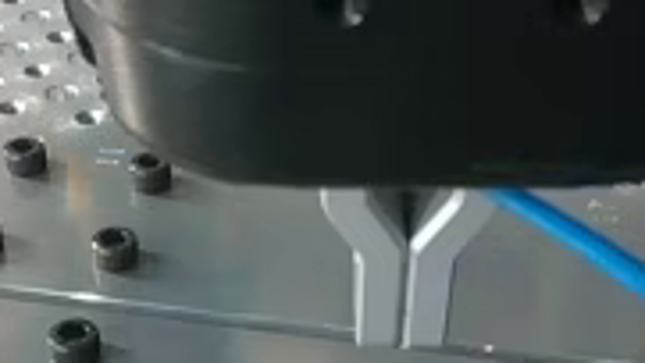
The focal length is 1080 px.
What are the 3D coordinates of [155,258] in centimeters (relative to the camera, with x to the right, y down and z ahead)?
(-3.6, 1.6, 23.2)

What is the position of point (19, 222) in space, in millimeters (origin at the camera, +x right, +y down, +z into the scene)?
(-67, 9, 240)

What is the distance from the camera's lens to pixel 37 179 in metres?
0.254

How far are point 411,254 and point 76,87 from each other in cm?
16.6

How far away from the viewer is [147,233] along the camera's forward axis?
9.45 inches

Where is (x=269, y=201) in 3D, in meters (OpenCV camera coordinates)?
(-0.012, 0.005, 0.252)

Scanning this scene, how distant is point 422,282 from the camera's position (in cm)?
14.9

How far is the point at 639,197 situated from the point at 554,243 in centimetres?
3.1

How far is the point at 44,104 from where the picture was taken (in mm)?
282

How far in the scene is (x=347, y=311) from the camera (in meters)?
0.222

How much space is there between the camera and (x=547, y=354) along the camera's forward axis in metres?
0.214

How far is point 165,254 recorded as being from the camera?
234mm

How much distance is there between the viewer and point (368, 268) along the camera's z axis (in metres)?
0.149

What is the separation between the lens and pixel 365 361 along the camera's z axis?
0.688 feet
